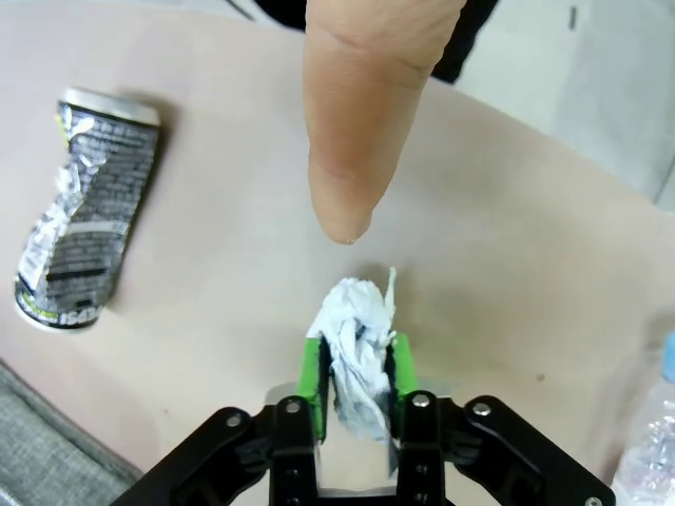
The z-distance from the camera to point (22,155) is 18.3 cm.
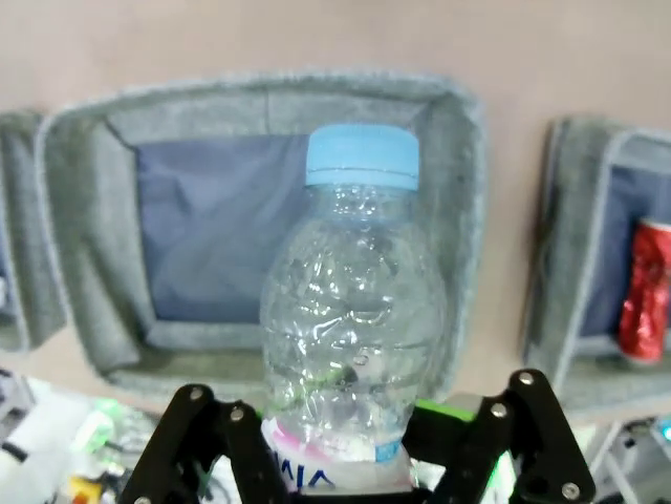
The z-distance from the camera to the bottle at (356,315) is 9.0 cm.
